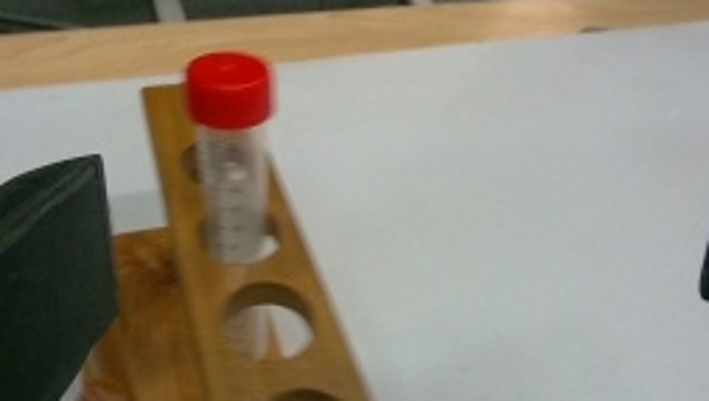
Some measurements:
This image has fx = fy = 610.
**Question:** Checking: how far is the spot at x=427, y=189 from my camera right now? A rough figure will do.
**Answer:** 320 mm

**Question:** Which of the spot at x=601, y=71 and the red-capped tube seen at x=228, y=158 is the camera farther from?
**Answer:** The spot at x=601, y=71

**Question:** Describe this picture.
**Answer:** A clear tube with a red cap sits in a wooden rack with round holes, on a white surface, with dark gripper fingers at the edges.

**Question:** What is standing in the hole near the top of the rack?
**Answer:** It is a clear plastic tube with a red cap.

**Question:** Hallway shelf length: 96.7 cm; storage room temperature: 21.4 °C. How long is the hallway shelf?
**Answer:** The hallway shelf is 96.7 cm long.

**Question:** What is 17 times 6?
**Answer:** 17 times 6 is 102.

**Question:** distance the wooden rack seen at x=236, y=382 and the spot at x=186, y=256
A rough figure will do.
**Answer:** 39 mm

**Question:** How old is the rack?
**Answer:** I can't tell its age from the photo.

